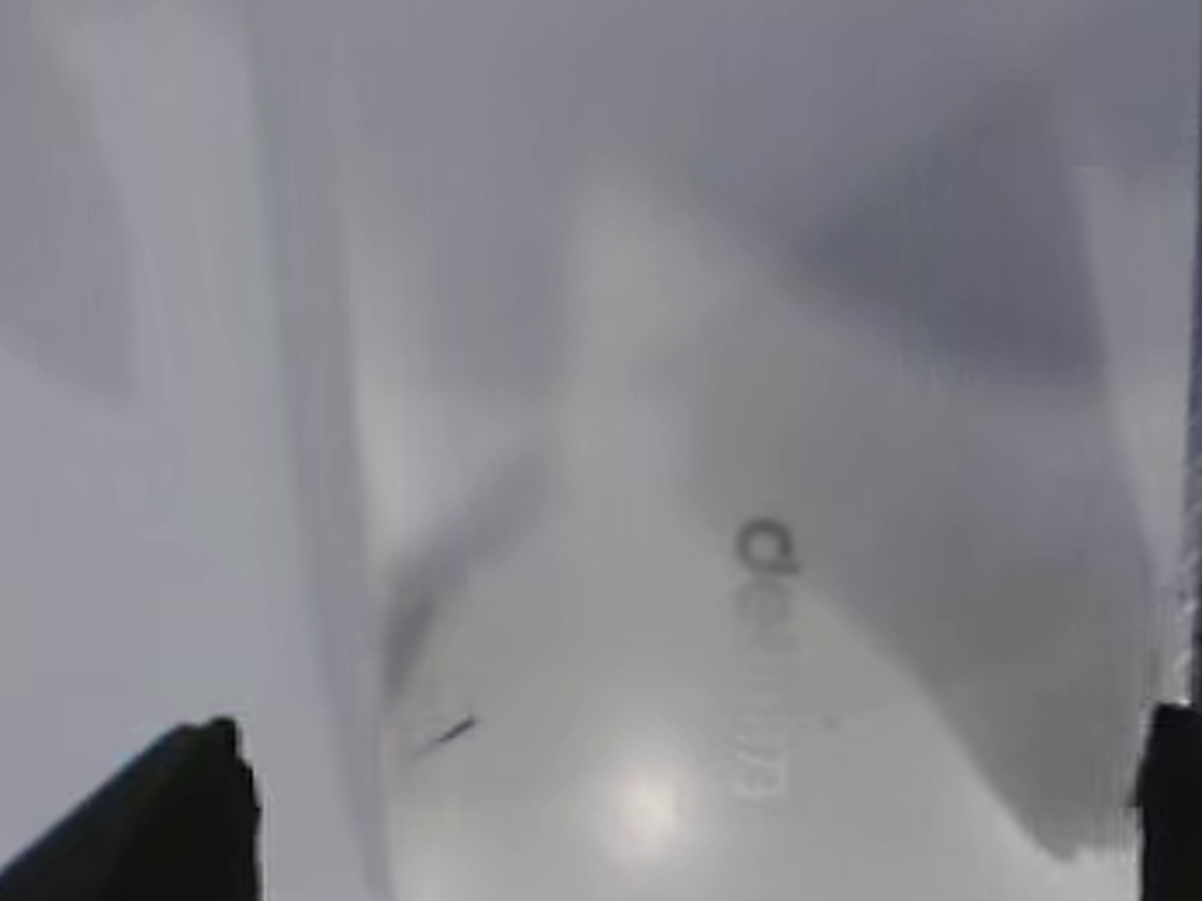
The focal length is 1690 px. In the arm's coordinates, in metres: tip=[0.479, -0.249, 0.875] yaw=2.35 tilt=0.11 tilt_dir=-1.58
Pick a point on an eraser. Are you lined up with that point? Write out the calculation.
Eraser: at (767, 466)
Going straight down, the gripper lands at: (701, 701)
Error right in the image: about 0.004 m
Error up in the image: about 0.020 m
Image right, in the arm's axes = (cos(yaw), sin(yaw)) = (cos(2.35), sin(2.35)) = (-0.703, 0.711)
Image up, in the arm's axes = (-sin(yaw), cos(yaw)) = (-0.711, -0.703)
Move = error right * image right + error up * image up = 0.004 * (-0.703, 0.711) + 0.020 * (-0.711, -0.703) = (-0.017, -0.011) m
New position = tip + move = (0.479, -0.249) + (-0.017, -0.011) = (0.462, -0.260) m
Length of the move = sqrt((-0.017)^2 + (-0.011)^2) = 0.02025 m
Lined up (within 0.02 m)? 0.02025 >= 0.02, so no
